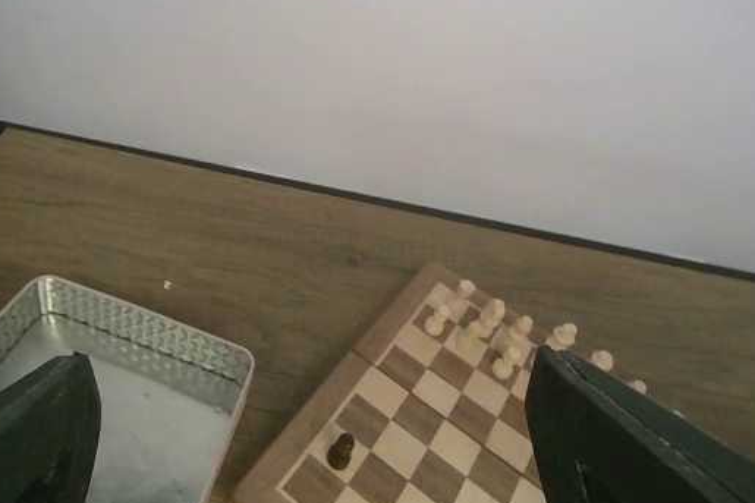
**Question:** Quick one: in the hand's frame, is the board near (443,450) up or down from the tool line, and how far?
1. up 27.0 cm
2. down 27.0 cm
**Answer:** 2. down 27.0 cm

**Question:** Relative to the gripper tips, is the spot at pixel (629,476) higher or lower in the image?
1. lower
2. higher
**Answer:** 1. lower

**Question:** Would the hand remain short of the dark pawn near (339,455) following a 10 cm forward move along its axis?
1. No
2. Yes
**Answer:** 2. Yes

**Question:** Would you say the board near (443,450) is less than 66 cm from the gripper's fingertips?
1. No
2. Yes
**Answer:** 2. Yes

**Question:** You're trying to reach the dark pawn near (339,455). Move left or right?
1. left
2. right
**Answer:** 2. right

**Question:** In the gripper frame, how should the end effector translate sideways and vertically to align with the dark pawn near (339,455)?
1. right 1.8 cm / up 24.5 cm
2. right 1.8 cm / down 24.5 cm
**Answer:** 2. right 1.8 cm / down 24.5 cm

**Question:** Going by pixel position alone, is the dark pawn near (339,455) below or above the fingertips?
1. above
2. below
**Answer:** 2. below

